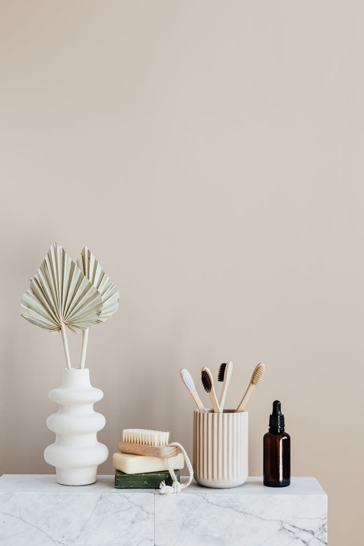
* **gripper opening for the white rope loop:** 3 centimetres
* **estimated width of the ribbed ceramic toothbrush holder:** 7 centimetres
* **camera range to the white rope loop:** 114 centimetres
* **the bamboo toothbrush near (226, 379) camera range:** 120 centimetres
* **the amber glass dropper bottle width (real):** 4 centimetres
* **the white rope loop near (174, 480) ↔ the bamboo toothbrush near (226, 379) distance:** 16 centimetres
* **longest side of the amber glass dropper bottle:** 12 centimetres
